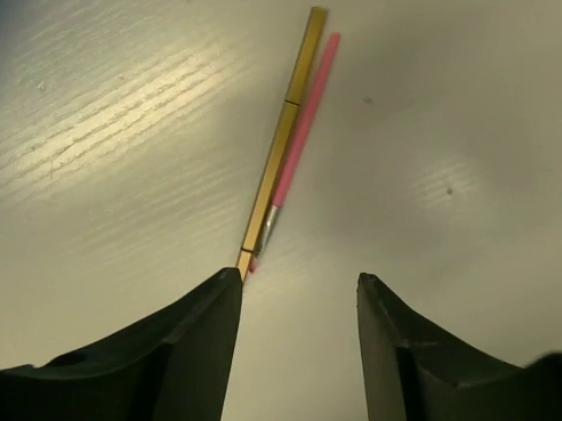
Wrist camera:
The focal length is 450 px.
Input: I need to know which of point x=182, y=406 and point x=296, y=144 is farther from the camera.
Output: Point x=296, y=144.
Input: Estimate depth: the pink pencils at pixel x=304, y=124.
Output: Around 20.5 centimetres.
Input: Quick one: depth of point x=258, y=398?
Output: Around 25.7 centimetres.
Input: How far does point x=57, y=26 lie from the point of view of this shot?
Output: Around 19.2 centimetres.
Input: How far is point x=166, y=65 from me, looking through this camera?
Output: Around 19.7 centimetres.
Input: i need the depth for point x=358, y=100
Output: Around 20.4 centimetres.
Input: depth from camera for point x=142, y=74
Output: Around 19.8 centimetres.
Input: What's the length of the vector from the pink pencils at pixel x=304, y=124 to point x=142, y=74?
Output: Around 7.3 centimetres.
